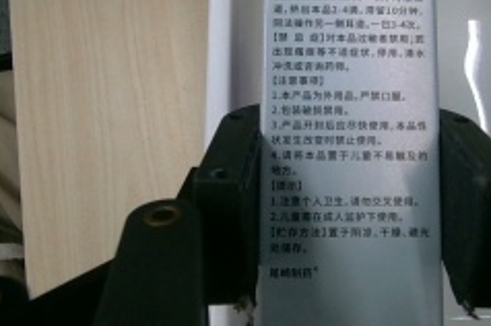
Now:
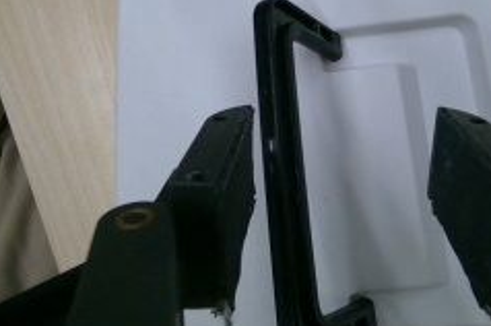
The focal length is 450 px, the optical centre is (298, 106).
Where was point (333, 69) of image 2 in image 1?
out of view
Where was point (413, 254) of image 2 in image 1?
out of view
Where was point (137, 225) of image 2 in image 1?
on the gripper
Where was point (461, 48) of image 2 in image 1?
out of view
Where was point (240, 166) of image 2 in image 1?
on the gripper
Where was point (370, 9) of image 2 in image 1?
out of view
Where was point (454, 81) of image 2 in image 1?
out of view
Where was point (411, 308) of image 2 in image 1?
out of view
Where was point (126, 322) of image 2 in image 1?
on the gripper
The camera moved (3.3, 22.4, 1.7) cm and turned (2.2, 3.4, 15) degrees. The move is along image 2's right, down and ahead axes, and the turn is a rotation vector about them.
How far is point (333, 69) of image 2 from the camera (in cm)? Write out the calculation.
Match in image 1: out of view, so can't triangulate
Depth: about 17.2 cm
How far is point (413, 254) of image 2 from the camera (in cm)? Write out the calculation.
Match in image 1: out of view, so can't triangulate
Depth: about 15.3 cm
